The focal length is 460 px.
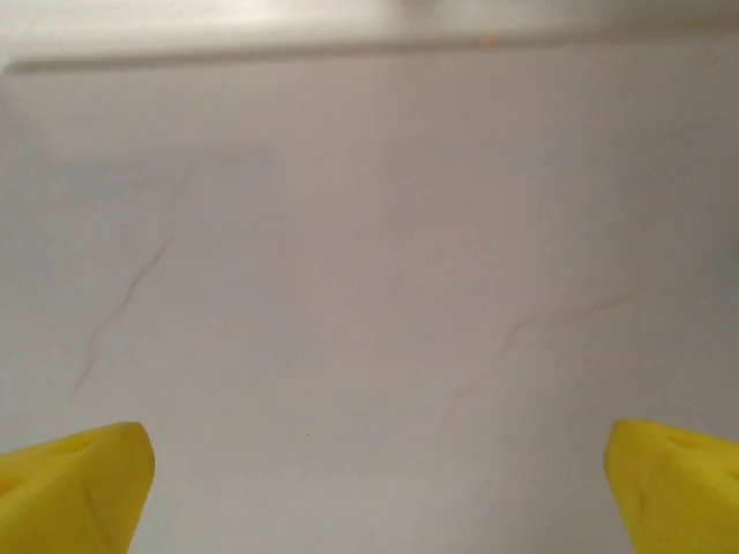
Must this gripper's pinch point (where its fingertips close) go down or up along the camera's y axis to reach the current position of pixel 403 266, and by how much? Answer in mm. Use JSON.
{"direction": "up", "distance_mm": 41}

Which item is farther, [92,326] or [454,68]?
[454,68]

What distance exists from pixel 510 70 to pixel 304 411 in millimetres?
333

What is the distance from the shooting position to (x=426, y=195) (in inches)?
11.61

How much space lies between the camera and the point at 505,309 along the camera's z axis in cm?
24.0

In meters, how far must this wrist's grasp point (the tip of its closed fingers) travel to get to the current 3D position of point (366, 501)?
0.109

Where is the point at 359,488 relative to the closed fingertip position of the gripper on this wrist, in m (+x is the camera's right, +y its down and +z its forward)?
(-0.006, 0.054, 0.096)

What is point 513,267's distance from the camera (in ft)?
0.845

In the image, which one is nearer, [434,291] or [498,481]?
[498,481]

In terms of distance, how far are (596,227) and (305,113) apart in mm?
227

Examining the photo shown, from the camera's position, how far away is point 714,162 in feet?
1.013

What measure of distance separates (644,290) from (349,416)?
0.174 meters

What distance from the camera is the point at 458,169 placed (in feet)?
1.017

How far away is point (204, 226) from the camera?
0.284 metres

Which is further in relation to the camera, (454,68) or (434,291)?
(454,68)

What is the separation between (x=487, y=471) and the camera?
0.192 meters

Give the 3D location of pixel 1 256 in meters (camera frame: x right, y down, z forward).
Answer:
(-0.224, -0.012, 0.273)

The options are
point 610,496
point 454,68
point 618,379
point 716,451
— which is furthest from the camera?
point 454,68

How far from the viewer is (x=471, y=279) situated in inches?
9.97

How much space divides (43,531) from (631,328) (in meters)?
0.247

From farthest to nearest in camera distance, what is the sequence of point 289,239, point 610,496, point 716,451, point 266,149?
point 266,149, point 289,239, point 610,496, point 716,451

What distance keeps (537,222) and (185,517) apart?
24.1cm

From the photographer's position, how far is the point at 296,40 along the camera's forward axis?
429mm

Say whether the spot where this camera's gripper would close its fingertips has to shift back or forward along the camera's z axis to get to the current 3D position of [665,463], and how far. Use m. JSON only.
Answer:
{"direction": "back", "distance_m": 0.017}

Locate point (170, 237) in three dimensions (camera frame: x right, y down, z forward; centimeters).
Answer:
(-12.3, -2.4, 27.9)

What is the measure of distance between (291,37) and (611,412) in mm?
407

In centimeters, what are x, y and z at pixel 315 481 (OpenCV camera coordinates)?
(-2.3, 8.7, 19.1)
